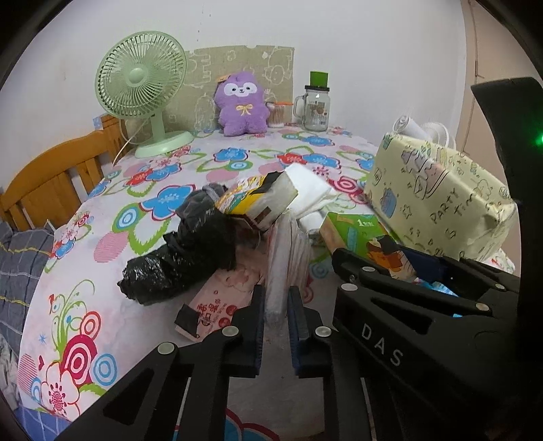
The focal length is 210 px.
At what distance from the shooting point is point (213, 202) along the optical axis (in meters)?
0.199

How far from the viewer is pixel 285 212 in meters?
0.161

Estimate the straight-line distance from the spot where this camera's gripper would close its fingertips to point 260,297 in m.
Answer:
0.029

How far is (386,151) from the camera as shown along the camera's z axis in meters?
0.195

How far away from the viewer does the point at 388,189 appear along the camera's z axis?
207 millimetres

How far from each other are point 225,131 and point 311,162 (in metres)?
0.277

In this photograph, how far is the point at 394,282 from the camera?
81 millimetres

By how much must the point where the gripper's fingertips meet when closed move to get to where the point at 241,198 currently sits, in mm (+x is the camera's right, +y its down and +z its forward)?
(-24, -64, 25)

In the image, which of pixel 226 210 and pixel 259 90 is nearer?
pixel 226 210

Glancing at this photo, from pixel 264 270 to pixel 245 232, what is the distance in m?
0.034

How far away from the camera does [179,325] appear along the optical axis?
0.131m

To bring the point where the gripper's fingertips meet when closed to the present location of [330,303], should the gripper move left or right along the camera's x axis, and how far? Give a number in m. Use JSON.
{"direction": "right", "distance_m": 0.044}

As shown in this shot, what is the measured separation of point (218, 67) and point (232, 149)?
338 millimetres

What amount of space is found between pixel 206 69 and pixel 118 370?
0.704 metres

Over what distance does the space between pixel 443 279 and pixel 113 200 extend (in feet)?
1.413

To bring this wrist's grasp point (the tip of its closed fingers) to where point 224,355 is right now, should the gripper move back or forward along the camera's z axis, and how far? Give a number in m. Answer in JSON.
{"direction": "back", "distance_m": 0.067}

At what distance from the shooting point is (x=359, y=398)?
0.041 meters

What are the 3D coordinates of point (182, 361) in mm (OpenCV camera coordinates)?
(-33, 45, 60)

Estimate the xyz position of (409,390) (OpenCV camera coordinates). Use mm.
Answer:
(38, 43, 37)

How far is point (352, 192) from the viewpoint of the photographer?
280 mm

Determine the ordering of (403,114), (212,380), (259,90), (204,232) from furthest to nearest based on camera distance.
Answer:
(403,114)
(259,90)
(204,232)
(212,380)

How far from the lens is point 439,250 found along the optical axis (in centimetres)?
14.3

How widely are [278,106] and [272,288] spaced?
0.569 meters

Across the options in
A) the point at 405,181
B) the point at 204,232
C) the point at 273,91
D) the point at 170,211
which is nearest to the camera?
the point at 204,232

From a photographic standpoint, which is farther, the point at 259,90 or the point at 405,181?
the point at 259,90

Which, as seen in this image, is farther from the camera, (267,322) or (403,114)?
(403,114)

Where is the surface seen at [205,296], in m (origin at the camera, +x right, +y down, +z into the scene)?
(-0.051, 0.045, 0.147)
